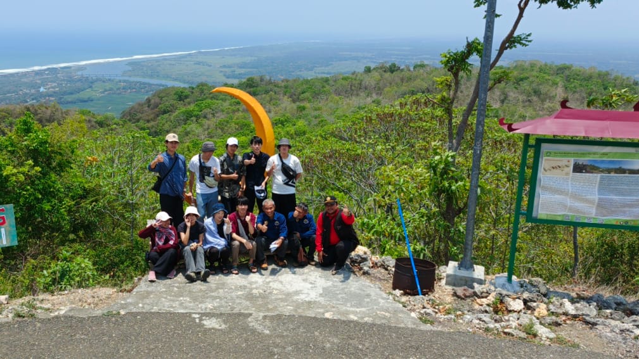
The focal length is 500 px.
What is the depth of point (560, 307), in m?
5.723
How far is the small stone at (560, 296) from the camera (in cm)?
616.0
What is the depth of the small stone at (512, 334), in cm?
519.9
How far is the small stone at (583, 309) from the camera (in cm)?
563.7
